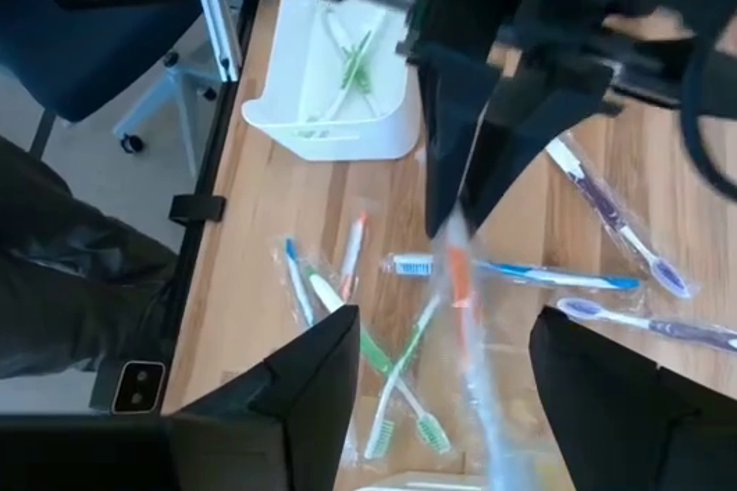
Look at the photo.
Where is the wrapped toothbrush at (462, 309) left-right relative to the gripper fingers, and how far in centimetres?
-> 1.0 cm right
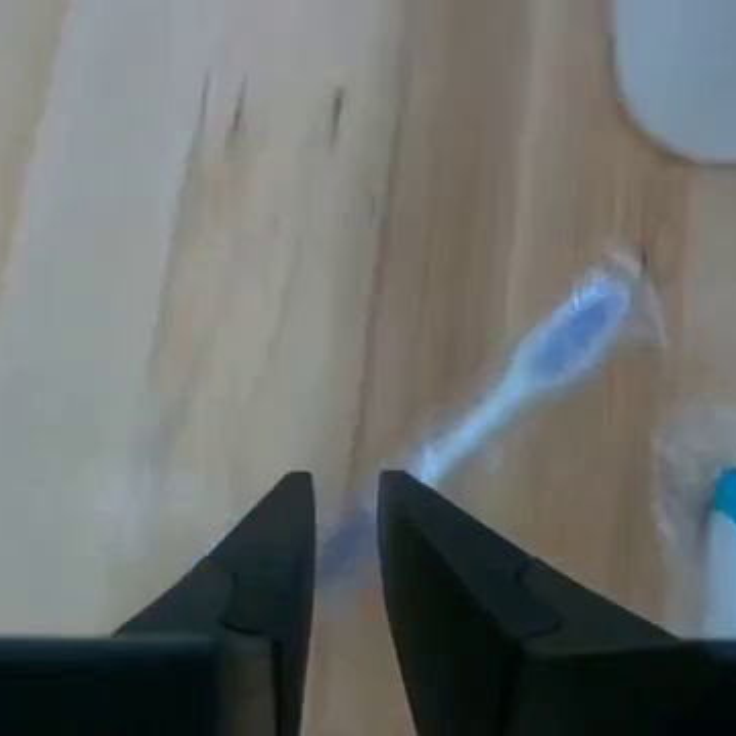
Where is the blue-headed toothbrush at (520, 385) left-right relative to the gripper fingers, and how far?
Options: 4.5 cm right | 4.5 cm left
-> 4.5 cm right
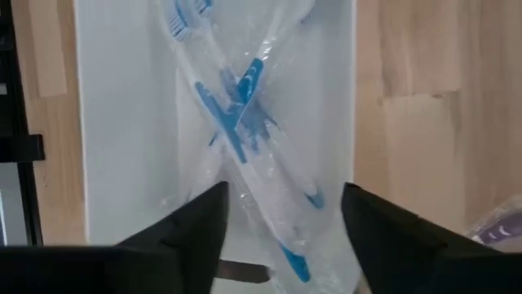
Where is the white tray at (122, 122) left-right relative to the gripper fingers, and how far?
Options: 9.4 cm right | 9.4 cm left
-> 9.4 cm left
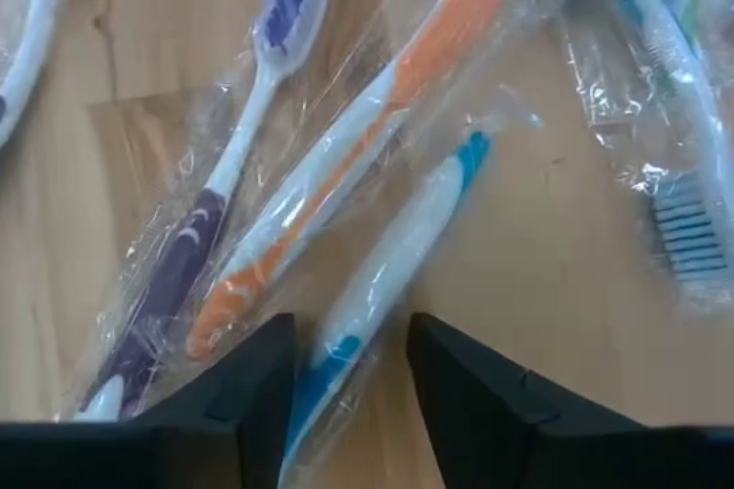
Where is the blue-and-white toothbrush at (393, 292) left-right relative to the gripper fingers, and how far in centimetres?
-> 0.8 cm right
